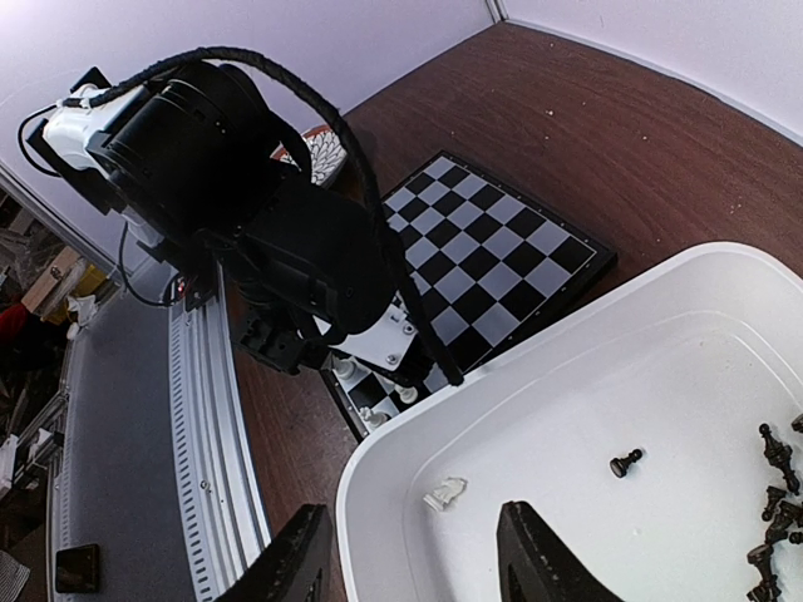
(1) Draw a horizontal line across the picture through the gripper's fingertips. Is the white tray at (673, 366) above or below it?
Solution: In the picture, the white tray at (673, 366) is above the gripper's fingertips.
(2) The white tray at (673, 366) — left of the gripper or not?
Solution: No
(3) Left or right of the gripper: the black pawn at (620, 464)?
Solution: Right for the black pawn at (620, 464).
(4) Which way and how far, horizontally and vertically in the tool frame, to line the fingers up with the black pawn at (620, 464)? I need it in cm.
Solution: Aligning the claw with the black pawn at (620, 464) in the tool frame takes 14.7 cm to the right and 12.3 cm down.
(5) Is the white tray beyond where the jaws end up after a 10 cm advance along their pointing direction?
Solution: Yes
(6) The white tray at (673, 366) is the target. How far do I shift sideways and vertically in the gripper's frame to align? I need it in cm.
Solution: Shift 20.2 cm to the right and 7.5 cm down.
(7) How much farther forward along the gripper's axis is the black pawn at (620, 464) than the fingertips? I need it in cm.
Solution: Looks like 12.7 cm.
